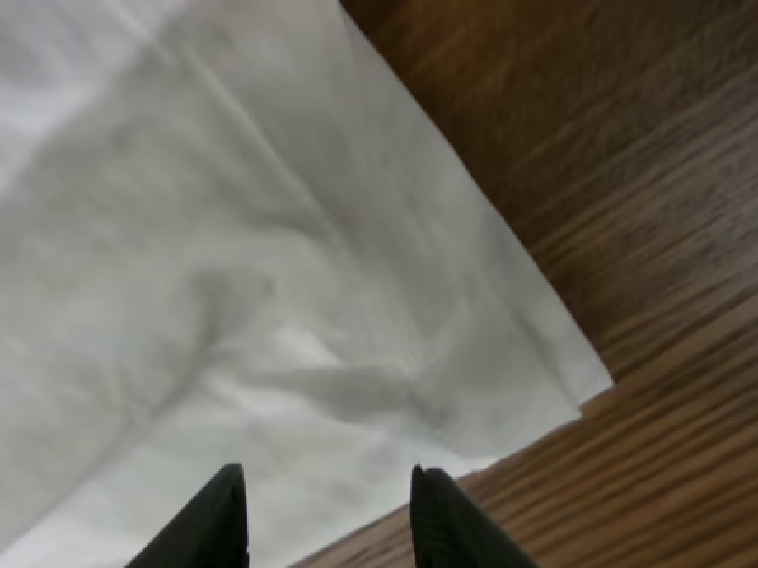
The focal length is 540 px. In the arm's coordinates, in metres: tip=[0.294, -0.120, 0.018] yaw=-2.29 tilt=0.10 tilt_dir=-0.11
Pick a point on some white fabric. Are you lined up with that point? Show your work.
White fabric: pixel (178, 270)
Where the gripper would land: (348, 402)
Offset right in the image ≈ -0.036 m
Offset up in the image ≈ 0.031 m
Image right, in the arm's axes = (cos(yaw), sin(yaw)) = (cos(-2.29), sin(-2.29)) = (-0.659, -0.752)
Image up, in the arm's axes = (-sin(yaw), cos(yaw)) = (0.752, -0.659)
Move = offset right · image right + offset up · image up = -0.036 · (-0.659, -0.752) + 0.031 · (0.752, -0.659) = (0.047, 0.007) m
Goal = tip + move = (0.294, -0.120) + (0.047, 0.007) = (0.341, -0.113) m
Length of the move = √(0.047² + 0.007²) = 0.048 m
Lined up (within 0.02 m)? 0.048 ≥ 0.02, so no
